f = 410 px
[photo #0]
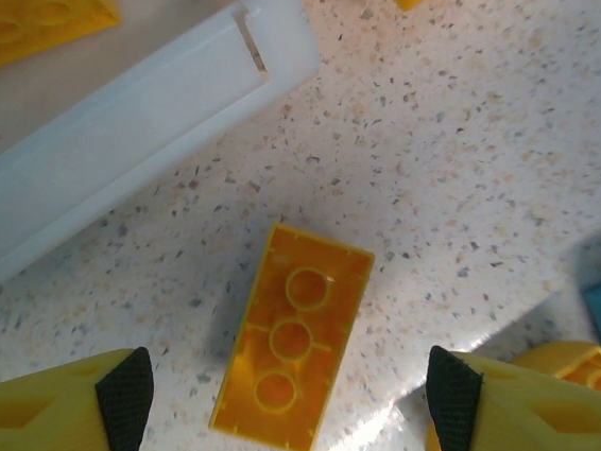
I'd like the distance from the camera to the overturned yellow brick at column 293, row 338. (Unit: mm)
123 mm or so.
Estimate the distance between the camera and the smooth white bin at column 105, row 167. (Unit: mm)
I'd say 102 mm.
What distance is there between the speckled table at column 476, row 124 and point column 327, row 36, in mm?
Estimated: 59 mm.
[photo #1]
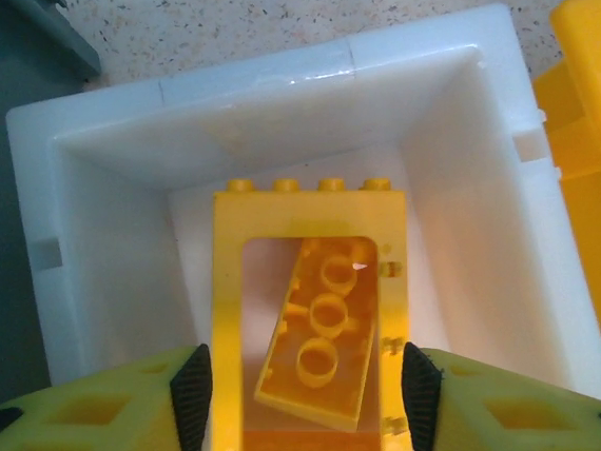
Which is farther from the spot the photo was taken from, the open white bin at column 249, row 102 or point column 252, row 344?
Point column 252, row 344 lies farther out.
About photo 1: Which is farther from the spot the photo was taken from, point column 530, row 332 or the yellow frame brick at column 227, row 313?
It would be the yellow frame brick at column 227, row 313.
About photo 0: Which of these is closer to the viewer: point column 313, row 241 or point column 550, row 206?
Point column 313, row 241 is in front.
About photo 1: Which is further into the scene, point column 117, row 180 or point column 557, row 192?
Point column 117, row 180 is deeper.
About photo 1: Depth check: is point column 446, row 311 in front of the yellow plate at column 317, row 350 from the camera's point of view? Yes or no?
no
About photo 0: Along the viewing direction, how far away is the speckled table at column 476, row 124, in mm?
The camera is 144 mm from the speckled table at column 476, row 124.
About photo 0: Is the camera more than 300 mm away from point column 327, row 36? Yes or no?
no
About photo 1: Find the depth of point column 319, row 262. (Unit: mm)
About 135 mm.
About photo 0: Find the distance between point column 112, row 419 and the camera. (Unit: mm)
75 mm or so.
